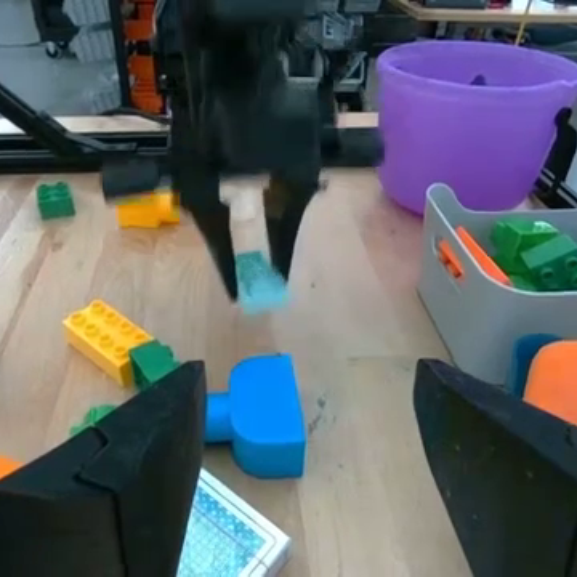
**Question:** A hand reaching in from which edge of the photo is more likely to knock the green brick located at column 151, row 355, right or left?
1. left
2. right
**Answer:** 1

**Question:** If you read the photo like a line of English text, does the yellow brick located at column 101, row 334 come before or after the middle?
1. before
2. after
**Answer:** 1

